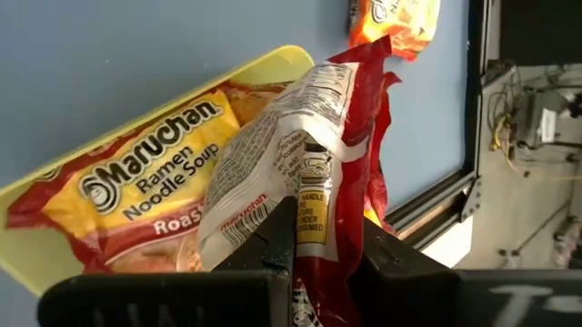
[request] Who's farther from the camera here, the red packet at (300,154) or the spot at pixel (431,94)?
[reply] spot at pixel (431,94)
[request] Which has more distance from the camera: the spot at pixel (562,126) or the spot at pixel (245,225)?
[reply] spot at pixel (562,126)
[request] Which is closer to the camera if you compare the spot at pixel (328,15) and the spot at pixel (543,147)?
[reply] spot at pixel (328,15)
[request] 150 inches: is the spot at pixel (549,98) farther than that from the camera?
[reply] no
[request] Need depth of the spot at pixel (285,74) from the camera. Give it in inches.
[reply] 7.7
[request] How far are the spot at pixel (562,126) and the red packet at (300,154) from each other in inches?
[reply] 149.7
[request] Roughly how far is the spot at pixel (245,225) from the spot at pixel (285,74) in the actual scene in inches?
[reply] 4.6
